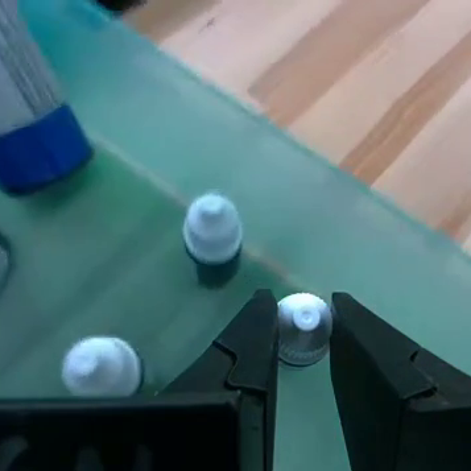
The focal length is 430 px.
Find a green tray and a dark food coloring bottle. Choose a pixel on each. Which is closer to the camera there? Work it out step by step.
Green tray: at (102, 281), depth ≈ 15.3 cm
Dark food coloring bottle: at (213, 223), depth ≈ 11.7 cm
Depths: 11.7 < 15.3
Closer to the camera: dark food coloring bottle
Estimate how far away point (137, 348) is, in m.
0.15
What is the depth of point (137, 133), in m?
0.18
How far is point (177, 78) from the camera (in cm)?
18.8
